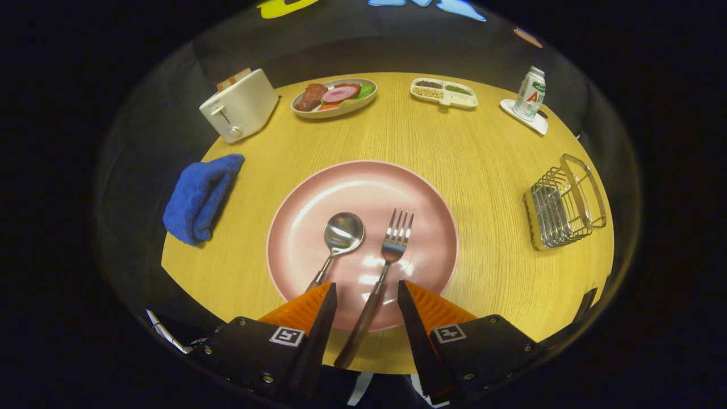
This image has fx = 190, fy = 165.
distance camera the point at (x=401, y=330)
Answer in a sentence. The camera is separated from the point at (x=401, y=330) by 147 millimetres.
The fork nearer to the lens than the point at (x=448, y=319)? No.
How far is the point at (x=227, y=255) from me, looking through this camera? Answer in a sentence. Relative to the camera, the point at (x=227, y=255) sits at a depth of 210 millimetres.
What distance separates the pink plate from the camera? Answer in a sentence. In camera coordinates, the pink plate has a depth of 192 millimetres.
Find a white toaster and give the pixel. (x=238, y=105)
